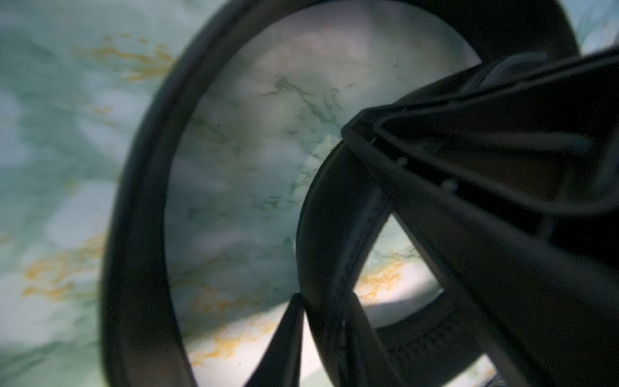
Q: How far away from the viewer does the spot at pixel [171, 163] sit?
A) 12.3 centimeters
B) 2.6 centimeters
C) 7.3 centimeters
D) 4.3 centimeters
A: C
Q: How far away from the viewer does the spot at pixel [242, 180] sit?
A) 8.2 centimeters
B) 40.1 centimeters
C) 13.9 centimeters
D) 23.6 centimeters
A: A
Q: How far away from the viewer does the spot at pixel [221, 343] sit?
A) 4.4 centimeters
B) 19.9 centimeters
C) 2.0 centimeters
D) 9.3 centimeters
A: D
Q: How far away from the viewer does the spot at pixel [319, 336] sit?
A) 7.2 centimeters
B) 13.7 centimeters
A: A
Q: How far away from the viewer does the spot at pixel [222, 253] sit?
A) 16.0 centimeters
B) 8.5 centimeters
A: B
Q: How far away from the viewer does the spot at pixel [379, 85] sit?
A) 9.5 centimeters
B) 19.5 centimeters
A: A
